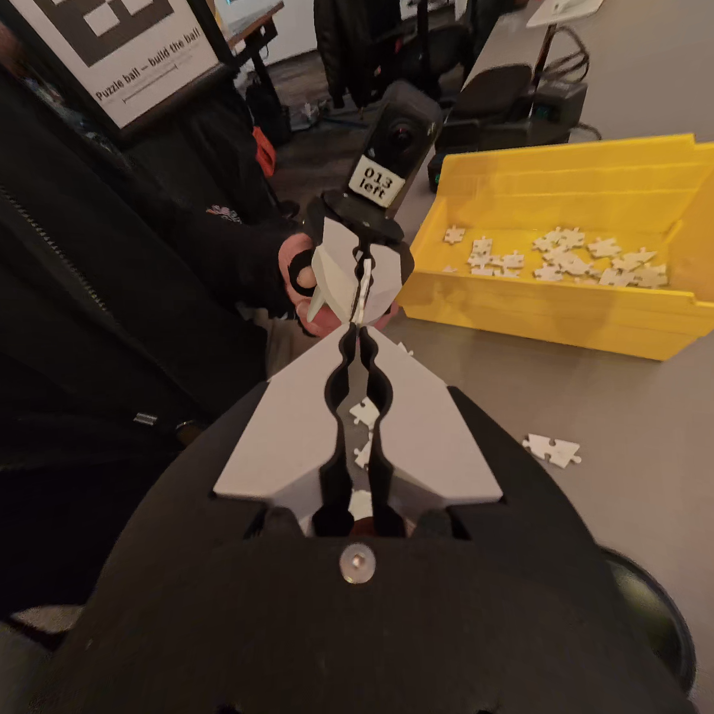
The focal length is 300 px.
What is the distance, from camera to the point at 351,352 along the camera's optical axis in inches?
4.98

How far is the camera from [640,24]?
0.66 metres

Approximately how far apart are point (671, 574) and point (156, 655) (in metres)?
0.33

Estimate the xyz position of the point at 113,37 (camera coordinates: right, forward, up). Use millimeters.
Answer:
(-349, 429, 457)

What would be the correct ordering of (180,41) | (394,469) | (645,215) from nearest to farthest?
(394,469) → (645,215) → (180,41)

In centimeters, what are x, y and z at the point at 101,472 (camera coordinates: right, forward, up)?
(-20.3, 23.8, -9.1)

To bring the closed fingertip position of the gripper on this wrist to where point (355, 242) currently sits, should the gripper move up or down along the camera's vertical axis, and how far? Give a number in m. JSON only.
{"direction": "up", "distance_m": 0.064}

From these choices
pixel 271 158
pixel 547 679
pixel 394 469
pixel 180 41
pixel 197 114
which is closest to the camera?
pixel 547 679

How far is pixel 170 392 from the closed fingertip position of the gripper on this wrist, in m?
0.23

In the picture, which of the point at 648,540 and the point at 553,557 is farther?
the point at 648,540

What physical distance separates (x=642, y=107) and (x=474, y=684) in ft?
2.63

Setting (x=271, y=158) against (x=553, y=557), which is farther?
(x=271, y=158)

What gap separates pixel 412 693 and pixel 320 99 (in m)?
3.95

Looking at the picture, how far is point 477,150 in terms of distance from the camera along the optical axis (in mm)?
509

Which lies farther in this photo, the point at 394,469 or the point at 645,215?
the point at 645,215

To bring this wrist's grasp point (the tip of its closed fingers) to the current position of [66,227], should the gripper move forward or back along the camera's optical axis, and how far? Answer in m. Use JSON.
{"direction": "forward", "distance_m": 0.086}

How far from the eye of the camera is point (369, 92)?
1.68 meters

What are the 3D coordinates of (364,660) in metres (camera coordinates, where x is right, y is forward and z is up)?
(0.001, 0.040, -0.040)

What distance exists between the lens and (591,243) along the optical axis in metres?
0.38

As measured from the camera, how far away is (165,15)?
17.35 inches

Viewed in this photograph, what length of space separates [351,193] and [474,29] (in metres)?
1.71

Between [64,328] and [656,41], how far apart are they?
1093 mm

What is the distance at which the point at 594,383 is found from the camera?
296 millimetres

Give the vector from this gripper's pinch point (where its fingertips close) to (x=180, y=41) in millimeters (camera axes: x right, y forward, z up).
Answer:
(-274, 311, 473)

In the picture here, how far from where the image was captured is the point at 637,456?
10.02 inches

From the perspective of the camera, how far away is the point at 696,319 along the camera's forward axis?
0.23 metres

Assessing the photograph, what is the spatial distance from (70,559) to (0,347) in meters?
0.17
